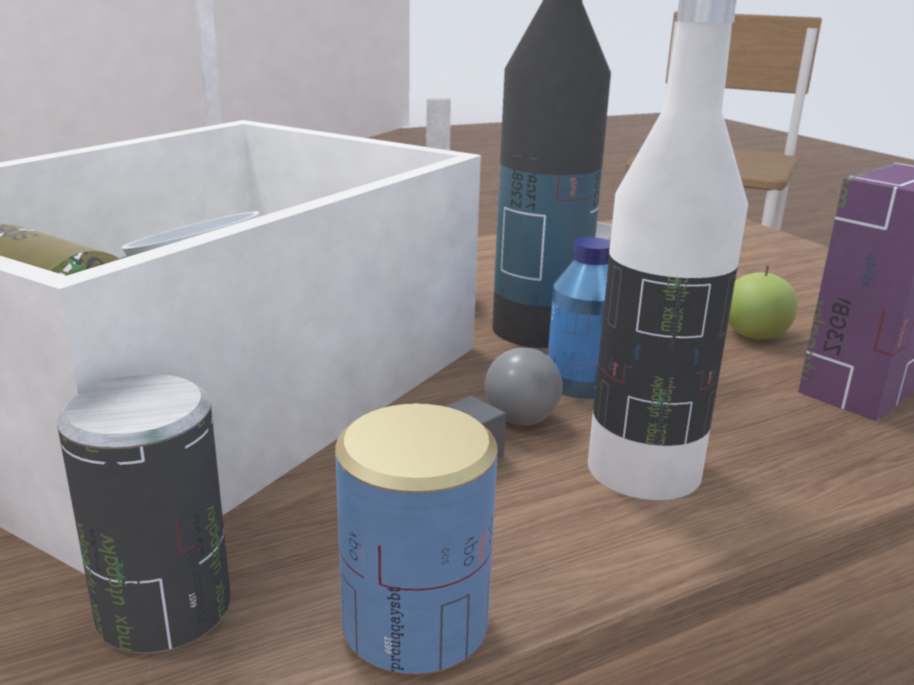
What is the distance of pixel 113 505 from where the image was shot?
36.7 centimetres

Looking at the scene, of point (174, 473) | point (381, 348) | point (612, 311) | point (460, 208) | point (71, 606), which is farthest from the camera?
point (460, 208)

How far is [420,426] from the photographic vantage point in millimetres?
394

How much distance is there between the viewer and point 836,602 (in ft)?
4.60

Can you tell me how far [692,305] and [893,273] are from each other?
0.21 metres

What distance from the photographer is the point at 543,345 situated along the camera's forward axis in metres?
0.75

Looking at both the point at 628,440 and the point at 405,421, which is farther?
the point at 628,440

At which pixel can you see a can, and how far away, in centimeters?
[147, 510], 37.1 centimeters

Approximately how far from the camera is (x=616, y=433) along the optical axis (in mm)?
531

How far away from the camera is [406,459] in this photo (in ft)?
1.21

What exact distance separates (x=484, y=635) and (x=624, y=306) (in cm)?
20.6

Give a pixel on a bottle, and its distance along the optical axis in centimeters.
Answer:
(671, 276), 47.8 centimeters

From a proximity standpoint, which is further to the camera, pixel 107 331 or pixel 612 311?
pixel 612 311

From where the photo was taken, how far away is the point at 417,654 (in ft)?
1.27

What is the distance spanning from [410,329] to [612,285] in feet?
0.63

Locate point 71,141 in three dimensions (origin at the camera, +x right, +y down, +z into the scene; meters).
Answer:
(-1.460, -0.759, 3.190)

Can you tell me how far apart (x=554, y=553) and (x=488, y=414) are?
11.4cm

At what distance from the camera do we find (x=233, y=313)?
478 mm

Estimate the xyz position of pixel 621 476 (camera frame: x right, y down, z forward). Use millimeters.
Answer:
(105, 85, 539)
